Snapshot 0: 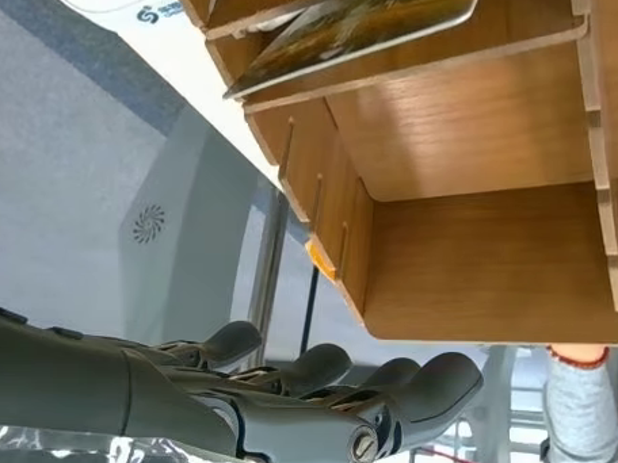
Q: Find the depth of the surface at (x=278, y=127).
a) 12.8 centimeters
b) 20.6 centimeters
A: b
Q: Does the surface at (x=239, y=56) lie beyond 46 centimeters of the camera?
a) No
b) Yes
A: a
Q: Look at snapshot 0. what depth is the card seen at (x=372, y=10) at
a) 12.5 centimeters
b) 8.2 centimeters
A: a
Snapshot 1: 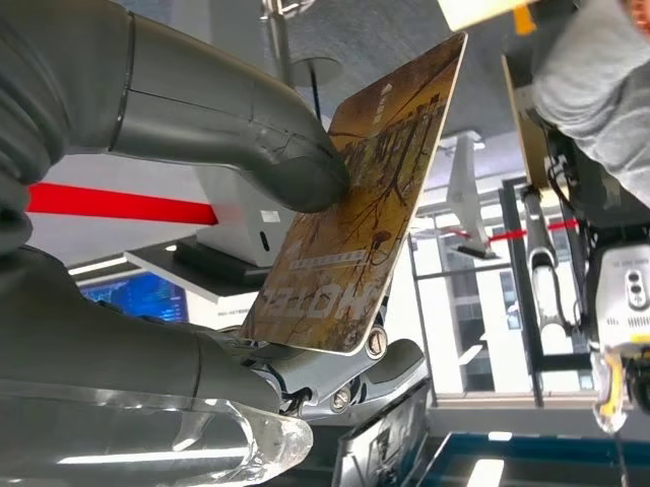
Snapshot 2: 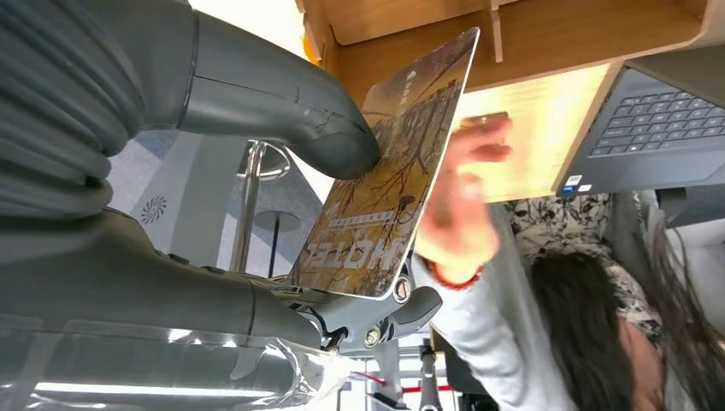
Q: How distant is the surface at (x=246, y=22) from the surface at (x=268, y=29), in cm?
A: 1.9 centimeters
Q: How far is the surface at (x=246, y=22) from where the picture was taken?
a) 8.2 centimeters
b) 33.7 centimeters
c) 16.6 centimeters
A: b
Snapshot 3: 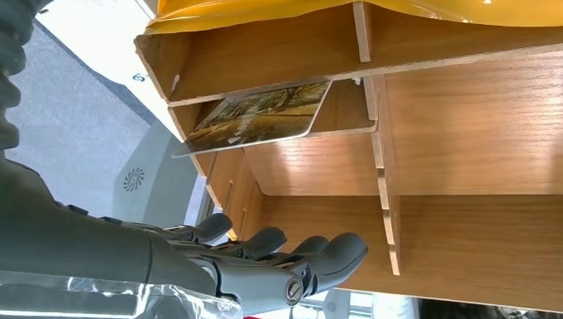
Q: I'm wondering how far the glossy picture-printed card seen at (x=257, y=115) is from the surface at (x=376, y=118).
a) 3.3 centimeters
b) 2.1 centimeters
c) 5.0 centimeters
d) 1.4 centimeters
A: c
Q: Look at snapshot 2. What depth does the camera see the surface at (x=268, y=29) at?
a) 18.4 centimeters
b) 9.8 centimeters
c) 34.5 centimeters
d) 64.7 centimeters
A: c
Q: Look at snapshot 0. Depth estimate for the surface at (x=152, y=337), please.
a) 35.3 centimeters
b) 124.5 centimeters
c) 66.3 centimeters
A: b
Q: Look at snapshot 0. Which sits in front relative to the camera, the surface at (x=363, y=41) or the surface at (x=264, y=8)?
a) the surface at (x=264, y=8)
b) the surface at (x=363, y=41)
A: b
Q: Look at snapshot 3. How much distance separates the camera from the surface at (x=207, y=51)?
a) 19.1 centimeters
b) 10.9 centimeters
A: a
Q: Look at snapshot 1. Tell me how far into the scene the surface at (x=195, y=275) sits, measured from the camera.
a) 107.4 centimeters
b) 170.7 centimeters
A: a
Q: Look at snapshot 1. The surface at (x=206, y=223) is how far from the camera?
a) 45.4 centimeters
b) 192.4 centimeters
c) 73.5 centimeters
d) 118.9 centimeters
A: d
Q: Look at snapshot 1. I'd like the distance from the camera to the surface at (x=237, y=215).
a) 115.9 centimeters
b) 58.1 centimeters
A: a
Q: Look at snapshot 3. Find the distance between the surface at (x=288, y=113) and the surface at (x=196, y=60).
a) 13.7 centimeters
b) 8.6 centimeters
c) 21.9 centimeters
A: b
